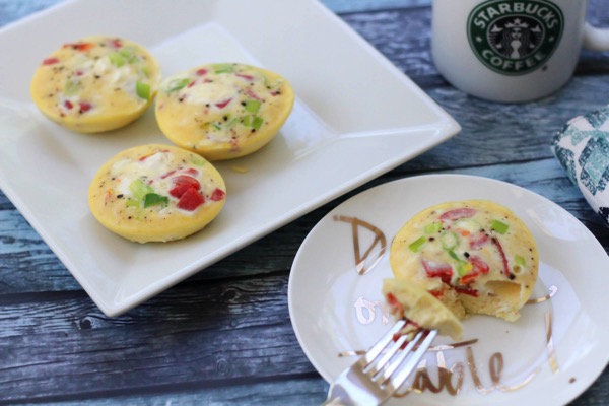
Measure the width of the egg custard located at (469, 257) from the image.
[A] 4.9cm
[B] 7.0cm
[B] 7.0cm
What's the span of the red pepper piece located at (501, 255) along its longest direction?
2.0cm
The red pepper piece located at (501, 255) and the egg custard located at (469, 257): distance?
1.6cm
